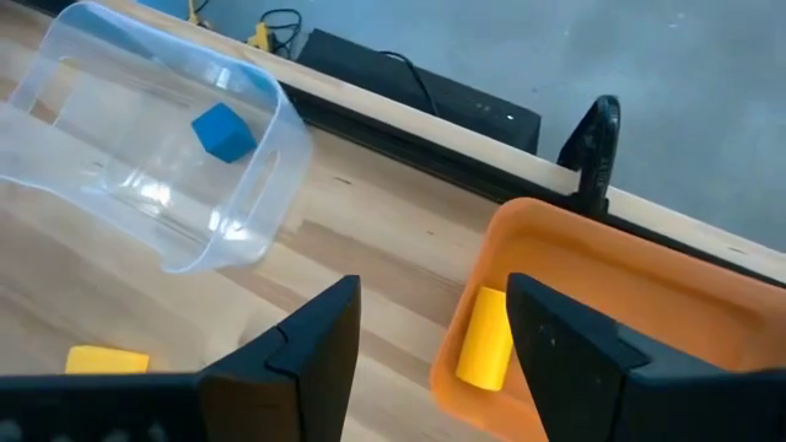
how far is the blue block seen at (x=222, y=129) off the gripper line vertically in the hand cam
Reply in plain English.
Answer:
Relative to where the jaws point in the wrist view, the blue block seen at (x=222, y=129) is 1.6cm up.
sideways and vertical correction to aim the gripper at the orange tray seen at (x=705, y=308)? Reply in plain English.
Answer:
Aiming the tool tip at the orange tray seen at (x=705, y=308) without moving forward requires 19.1cm right and 9.0cm down.
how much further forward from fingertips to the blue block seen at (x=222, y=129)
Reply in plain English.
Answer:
The remaining forward travel before the fingers are even with the blue block seen at (x=222, y=129) is 21.3cm.
